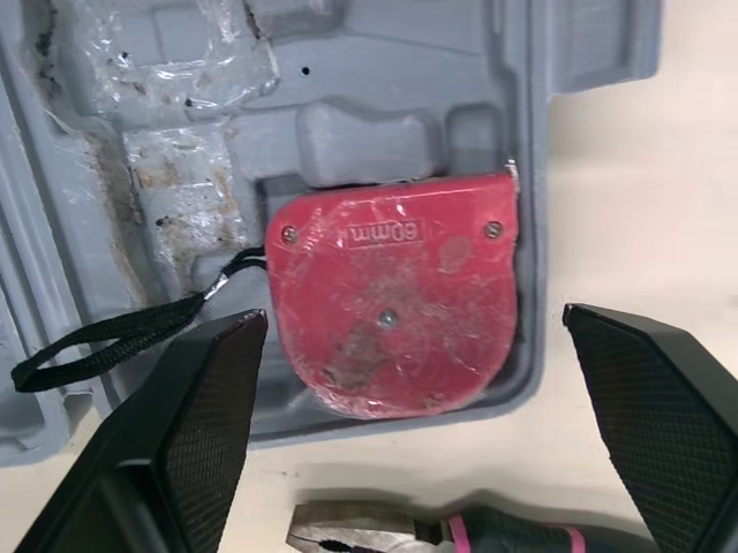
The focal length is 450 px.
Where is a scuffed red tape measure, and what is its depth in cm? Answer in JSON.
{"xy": [393, 277], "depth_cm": 10.6}
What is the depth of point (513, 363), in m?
0.119
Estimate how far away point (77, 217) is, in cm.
11.2
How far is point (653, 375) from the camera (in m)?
0.071
